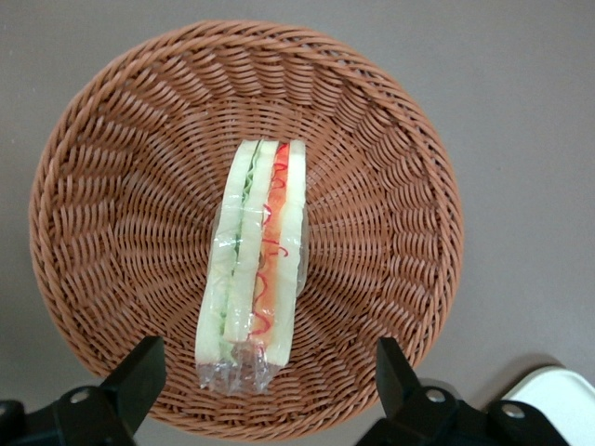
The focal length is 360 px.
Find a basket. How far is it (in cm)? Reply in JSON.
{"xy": [137, 157], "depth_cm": 27.7}
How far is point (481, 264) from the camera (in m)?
0.304
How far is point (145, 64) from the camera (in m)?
0.220
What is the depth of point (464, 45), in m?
0.272
